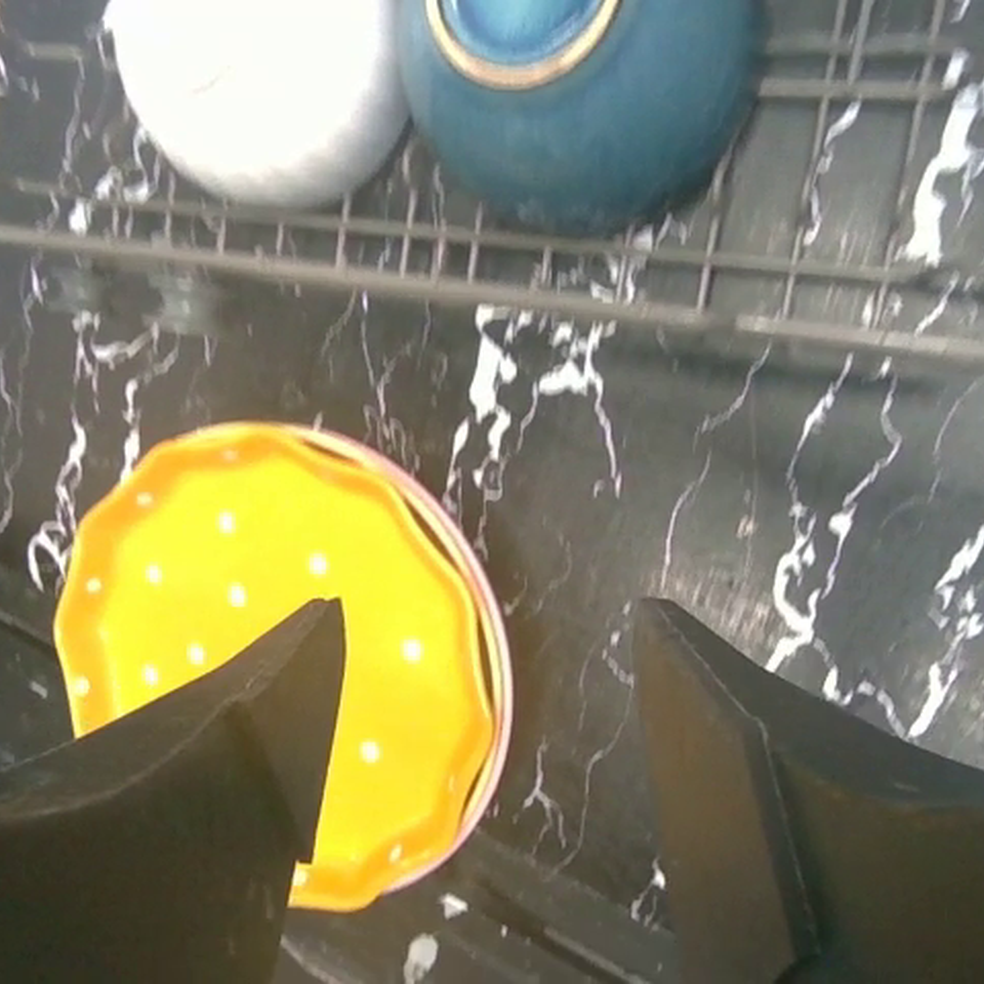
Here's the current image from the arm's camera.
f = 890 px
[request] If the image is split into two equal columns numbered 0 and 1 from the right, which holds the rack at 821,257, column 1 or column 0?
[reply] column 0
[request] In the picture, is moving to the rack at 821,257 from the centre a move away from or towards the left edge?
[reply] away from
